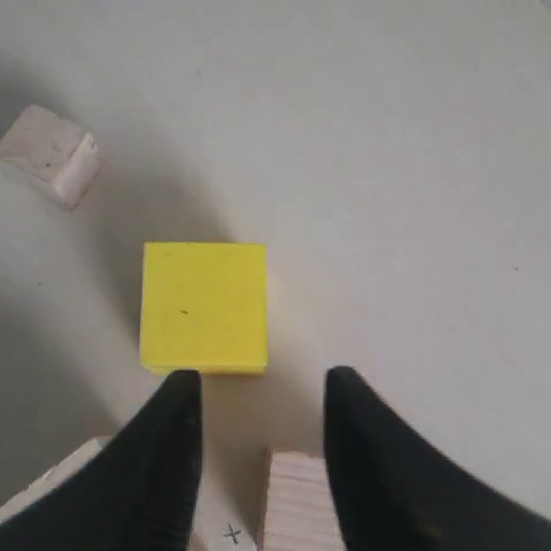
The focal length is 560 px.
### Give the fingertip-relative position of the grained pale cube at pixel x=45, y=144, gripper frame.
A: 11.9cm to the right, 1.9cm up, 22.6cm forward B: 11.9cm to the left, 1.9cm up, 22.6cm forward
B: 11.9cm to the left, 1.9cm up, 22.6cm forward

### Do I correct left or right to get aligned with the yellow cube at pixel x=203, y=304?
A: left B: right
A: left

### How far does the yellow cube at pixel x=203, y=304 lie from the point of view of this shot?
A: 58.9cm B: 128.0cm C: 12.5cm D: 27.1cm
D: 27.1cm

